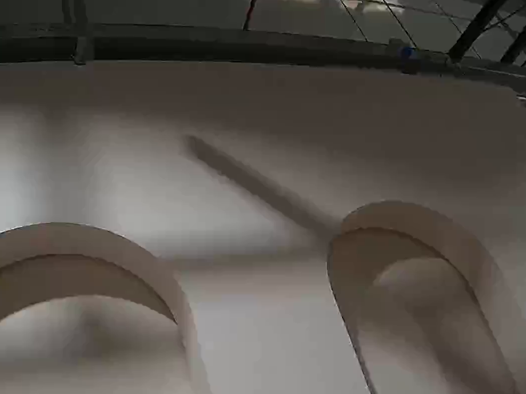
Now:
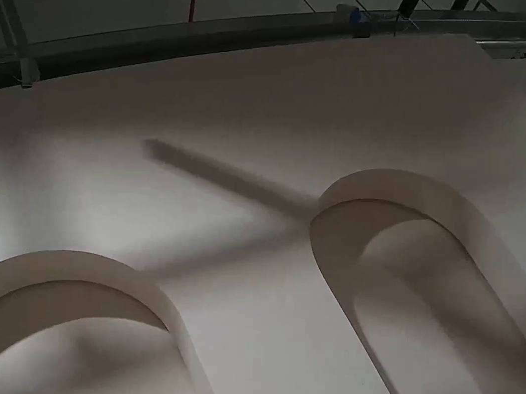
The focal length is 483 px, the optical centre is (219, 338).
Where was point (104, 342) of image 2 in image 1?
[112, 322]
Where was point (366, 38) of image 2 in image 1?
[413, 76]
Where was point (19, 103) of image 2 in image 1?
[69, 78]
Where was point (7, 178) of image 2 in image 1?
[46, 147]
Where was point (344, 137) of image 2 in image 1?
[376, 166]
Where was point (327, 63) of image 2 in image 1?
[371, 92]
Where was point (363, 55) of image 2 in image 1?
[407, 91]
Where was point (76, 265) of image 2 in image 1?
[98, 243]
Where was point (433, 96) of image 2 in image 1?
[468, 142]
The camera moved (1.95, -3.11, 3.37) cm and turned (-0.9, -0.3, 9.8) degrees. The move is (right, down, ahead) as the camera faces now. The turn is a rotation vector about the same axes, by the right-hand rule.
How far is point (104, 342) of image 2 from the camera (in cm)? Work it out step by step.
Match in image 1: (112, 322)
Lens distortion: small
With the camera's turn undone = (112, 322) rotated by (0.9, 0.3, -9.8) degrees = (113, 333)
Shift in x = 113 - 104 = 9 px, too small to triangulate
Estimated depth ≈ 157.1 cm
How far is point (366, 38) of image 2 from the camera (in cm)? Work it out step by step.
Match in image 1: (413, 76)
Lens distortion: too large to triangulate
Estimated depth ≈ 228.3 cm
